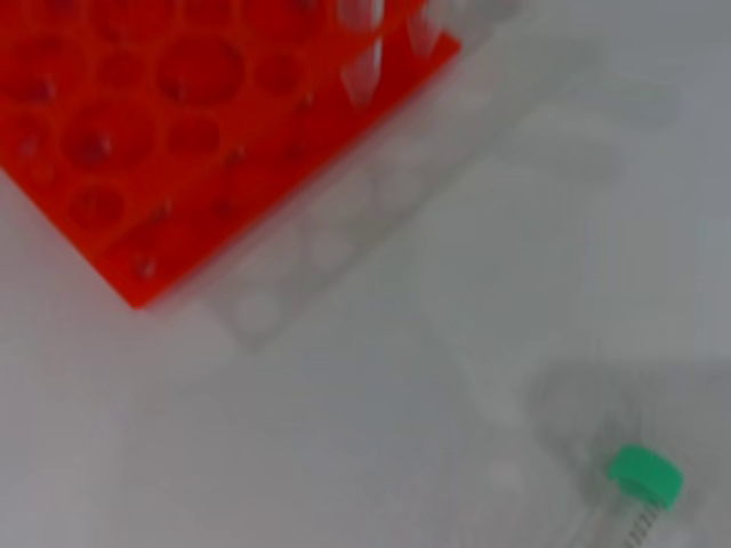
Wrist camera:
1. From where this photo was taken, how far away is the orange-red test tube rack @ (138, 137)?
23.1cm
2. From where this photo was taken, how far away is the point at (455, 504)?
23.3cm
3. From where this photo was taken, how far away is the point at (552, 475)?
23.8cm
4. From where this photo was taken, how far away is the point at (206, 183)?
26.8cm
